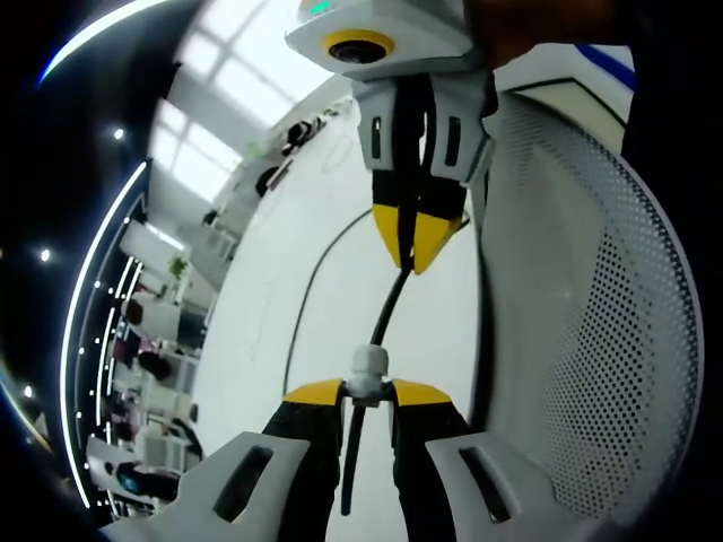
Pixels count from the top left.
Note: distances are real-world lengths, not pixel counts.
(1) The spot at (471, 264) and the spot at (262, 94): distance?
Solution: About 2754 millimetres apart.
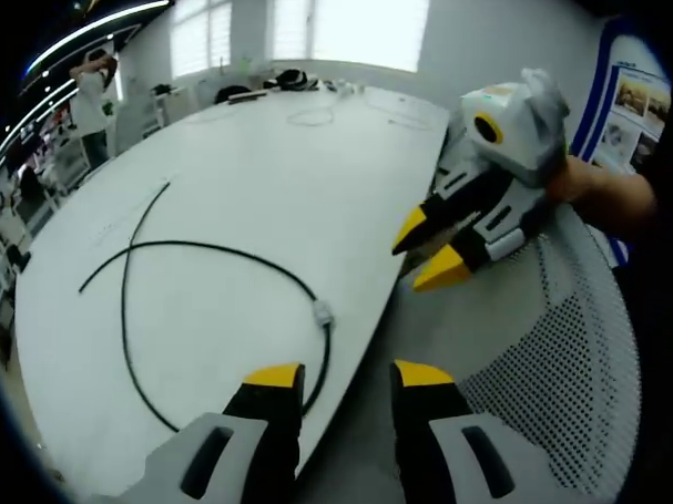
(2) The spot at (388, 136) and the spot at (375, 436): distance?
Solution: About 777 millimetres apart.
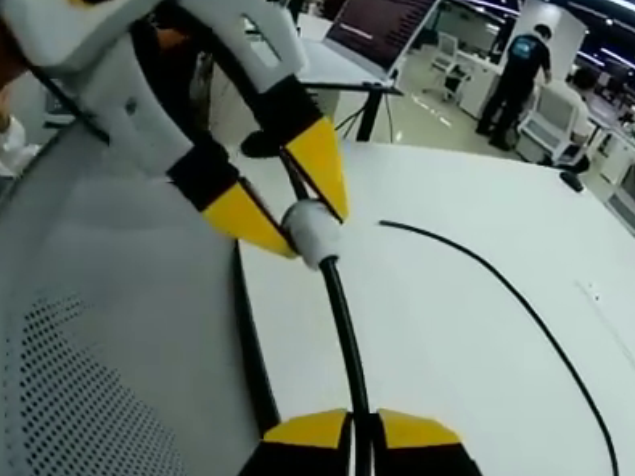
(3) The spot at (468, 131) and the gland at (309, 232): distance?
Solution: About 4165 millimetres apart.
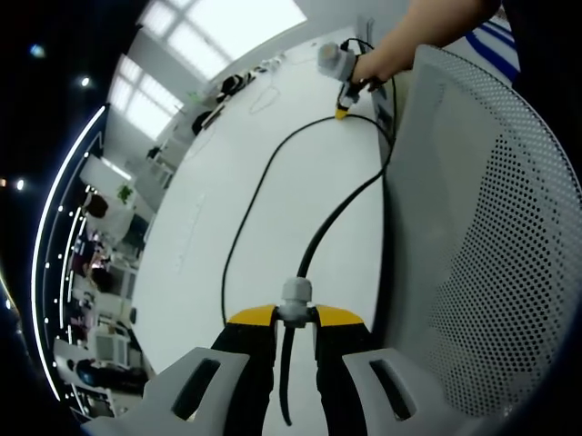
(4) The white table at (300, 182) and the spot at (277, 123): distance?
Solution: About 302 millimetres apart.
